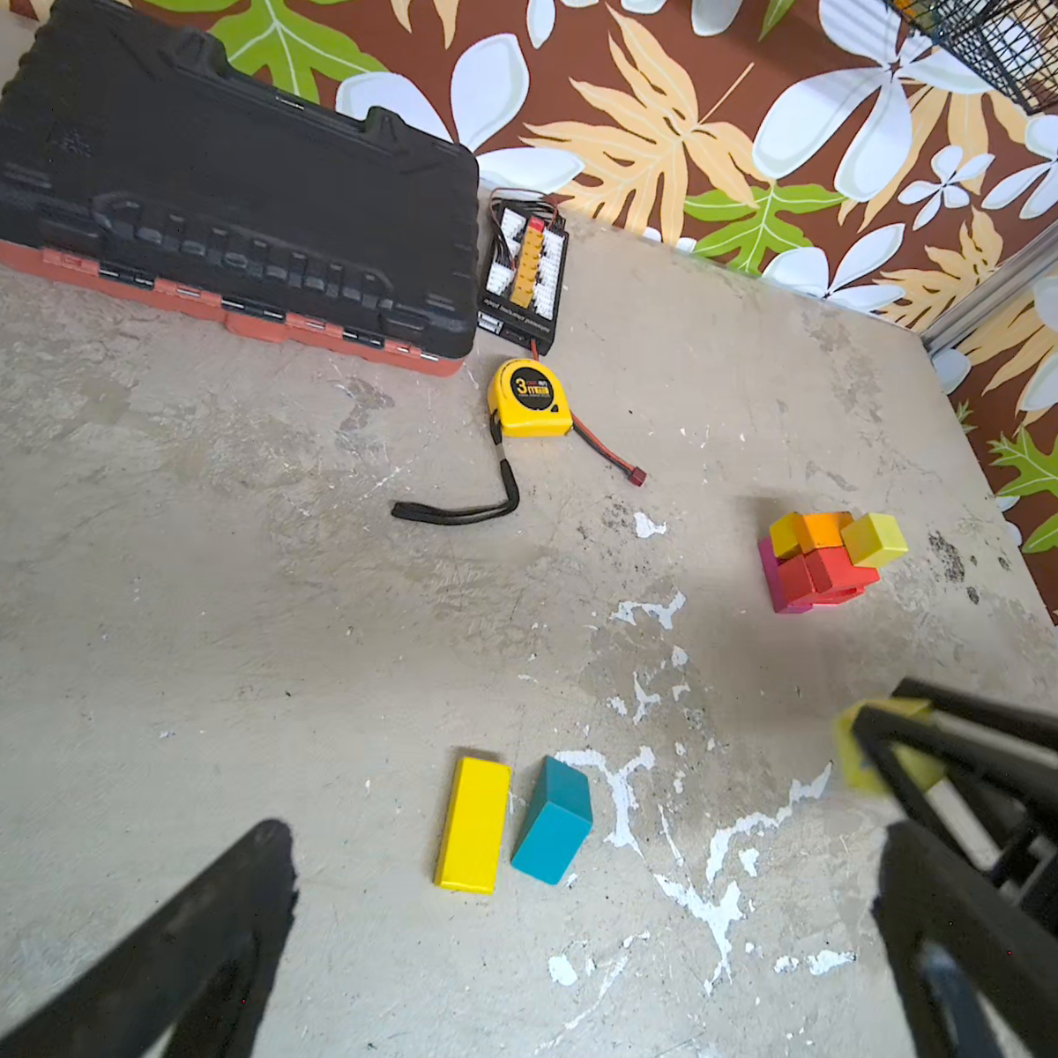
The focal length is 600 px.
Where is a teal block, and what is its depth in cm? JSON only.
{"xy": [557, 817], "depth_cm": 31.8}
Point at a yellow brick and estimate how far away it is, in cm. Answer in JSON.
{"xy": [469, 857], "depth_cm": 30.1}
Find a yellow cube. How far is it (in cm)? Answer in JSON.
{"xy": [786, 531], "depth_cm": 48.8}
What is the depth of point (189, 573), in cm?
31.2
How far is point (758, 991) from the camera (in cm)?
35.3
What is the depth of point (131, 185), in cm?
32.5
